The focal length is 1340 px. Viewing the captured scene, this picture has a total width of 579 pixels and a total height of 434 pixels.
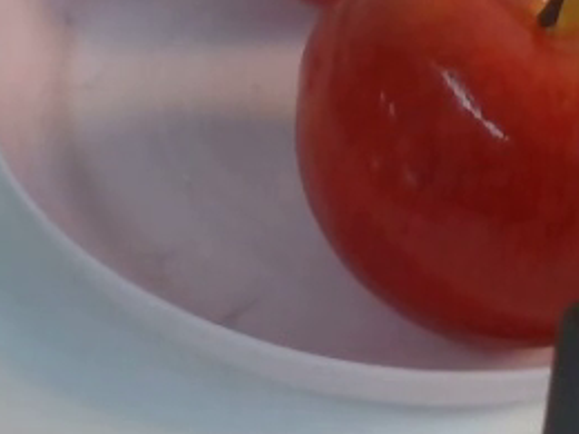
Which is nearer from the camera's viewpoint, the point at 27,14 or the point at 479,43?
the point at 479,43

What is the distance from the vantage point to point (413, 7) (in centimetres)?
23.2

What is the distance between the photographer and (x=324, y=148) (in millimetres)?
246

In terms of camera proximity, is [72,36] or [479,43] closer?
[479,43]

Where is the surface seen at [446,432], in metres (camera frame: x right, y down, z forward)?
(0.029, 0.040, 0.259)

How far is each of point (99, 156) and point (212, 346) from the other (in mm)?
66

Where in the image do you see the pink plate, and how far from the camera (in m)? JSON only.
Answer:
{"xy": [108, 119], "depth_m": 0.309}

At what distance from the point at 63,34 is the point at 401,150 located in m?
0.124

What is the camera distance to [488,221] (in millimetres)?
230

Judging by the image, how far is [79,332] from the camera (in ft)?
0.883

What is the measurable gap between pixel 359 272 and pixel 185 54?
94 millimetres

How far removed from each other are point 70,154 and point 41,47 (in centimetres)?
3.5

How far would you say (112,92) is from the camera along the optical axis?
1.037 feet

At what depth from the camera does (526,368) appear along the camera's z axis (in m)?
0.259

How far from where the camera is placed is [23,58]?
1.022 ft

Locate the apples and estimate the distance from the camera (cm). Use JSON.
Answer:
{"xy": [491, 76], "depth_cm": 22.4}

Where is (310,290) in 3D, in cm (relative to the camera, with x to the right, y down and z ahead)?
(0.4, 1.5, 27.9)

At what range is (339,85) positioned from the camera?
240 mm
